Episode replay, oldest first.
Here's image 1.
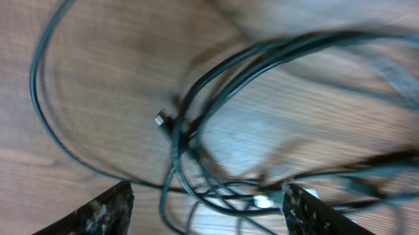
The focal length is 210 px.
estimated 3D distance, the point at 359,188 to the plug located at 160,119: 16 cm
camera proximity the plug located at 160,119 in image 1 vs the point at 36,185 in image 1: the plug located at 160,119 in image 1
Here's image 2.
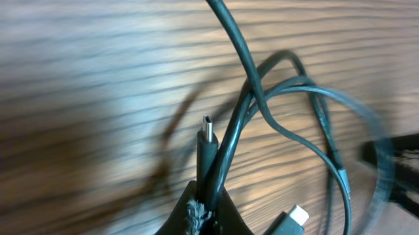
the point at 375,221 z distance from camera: 23 cm
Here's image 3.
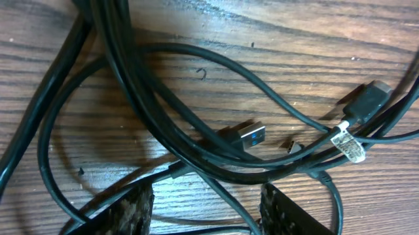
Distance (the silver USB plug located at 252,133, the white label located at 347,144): 5 cm
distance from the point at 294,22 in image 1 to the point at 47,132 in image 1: 20 cm
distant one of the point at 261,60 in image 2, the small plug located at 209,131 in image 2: the point at 261,60 in image 2
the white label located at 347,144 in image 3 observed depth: 11 cm
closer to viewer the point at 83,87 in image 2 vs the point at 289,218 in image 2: the point at 83,87 in image 2
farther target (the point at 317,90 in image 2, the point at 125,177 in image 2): the point at 317,90 in image 2
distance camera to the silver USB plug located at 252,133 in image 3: 10 cm
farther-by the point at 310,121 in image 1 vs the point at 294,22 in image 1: 3 cm
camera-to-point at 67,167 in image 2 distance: 9 cm
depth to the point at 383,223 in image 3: 17 cm
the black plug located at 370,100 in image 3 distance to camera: 11 cm
